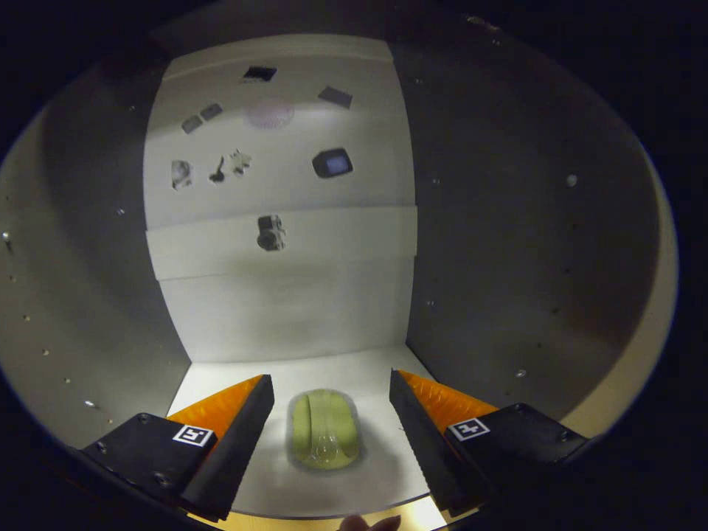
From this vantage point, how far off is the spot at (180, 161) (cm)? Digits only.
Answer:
20.7
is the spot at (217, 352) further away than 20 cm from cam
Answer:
Yes.
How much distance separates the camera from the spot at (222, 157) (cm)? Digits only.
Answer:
22.4
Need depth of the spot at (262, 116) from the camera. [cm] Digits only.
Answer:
22.2
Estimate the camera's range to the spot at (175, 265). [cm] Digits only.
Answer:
23.7
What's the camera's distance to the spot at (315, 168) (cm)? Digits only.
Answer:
25.7
